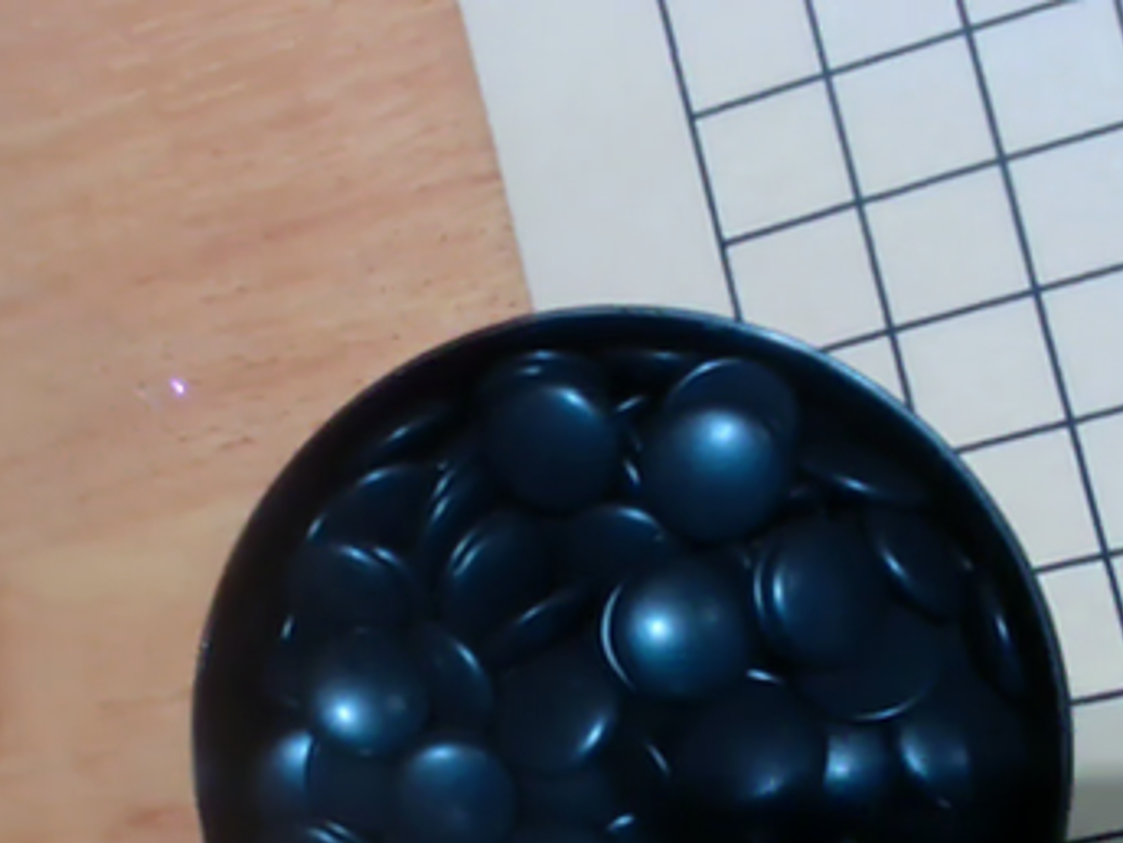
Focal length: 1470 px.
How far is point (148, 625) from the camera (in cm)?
28.4
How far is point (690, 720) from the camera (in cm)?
22.3
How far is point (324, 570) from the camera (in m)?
0.237
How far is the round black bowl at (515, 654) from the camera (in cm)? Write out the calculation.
True span ≈ 12.5 cm
Opposite edges: (196, 685), (1041, 605)
Span in the image = sqrt((1041 - 196)^2 + (685 - 605)^2) = 849 px
Depth = focal length * true span / span in the image = 1470 * 12.5 / 849 = 21.6 cm
